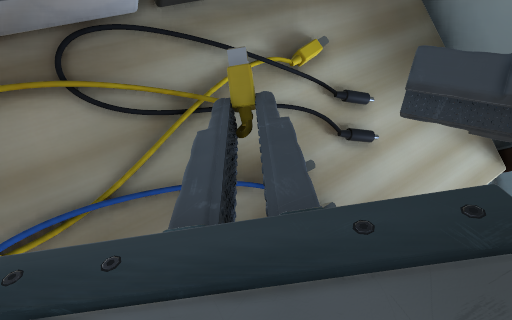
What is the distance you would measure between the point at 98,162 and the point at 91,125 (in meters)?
0.027

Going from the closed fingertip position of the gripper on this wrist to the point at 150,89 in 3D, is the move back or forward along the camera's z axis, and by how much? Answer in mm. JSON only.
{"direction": "forward", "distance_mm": 40}

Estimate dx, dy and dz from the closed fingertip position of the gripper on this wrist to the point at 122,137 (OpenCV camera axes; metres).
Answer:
(-0.090, 0.014, 0.028)

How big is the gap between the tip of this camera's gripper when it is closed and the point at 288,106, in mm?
92

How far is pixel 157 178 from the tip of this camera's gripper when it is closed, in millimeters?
85

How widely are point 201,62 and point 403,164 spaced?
22.5 centimetres

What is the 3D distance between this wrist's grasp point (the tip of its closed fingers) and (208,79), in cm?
8.1

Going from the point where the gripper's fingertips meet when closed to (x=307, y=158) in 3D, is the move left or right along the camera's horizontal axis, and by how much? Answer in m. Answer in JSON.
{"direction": "right", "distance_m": 0.053}

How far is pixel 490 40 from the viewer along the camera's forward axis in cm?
37.6

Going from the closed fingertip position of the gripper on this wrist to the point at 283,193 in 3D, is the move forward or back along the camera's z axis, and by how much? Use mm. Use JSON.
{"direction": "back", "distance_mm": 101}

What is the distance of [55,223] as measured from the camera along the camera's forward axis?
0.200 metres

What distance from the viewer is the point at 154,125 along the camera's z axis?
0.803 feet

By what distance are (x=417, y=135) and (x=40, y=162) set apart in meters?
0.347

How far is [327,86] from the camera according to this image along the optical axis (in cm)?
31.1

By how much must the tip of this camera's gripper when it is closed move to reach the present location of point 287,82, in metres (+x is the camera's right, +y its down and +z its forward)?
(0.036, -0.042, 0.094)

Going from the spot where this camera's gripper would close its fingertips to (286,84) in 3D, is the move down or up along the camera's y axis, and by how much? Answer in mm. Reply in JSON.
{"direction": "up", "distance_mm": 40}

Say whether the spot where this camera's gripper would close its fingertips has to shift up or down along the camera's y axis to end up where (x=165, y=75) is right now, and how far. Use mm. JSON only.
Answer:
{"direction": "up", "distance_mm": 37}

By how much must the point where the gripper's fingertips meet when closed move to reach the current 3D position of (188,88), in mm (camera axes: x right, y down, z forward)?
(-48, -28, 56)

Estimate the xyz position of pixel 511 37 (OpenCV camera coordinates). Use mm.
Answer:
(284, -136, 359)

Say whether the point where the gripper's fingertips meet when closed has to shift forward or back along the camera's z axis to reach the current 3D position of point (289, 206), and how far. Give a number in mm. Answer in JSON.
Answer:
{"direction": "back", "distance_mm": 107}
